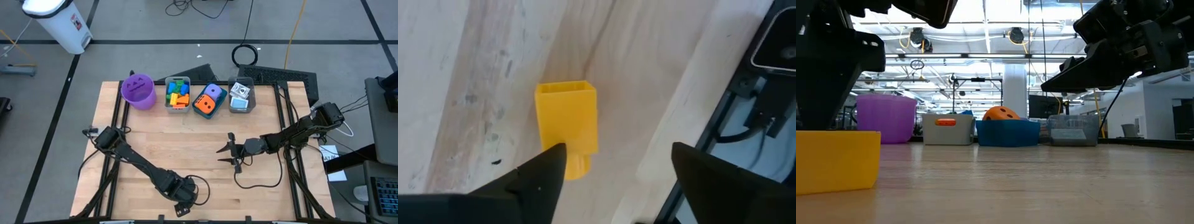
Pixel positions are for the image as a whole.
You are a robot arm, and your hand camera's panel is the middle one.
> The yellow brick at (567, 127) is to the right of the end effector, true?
no
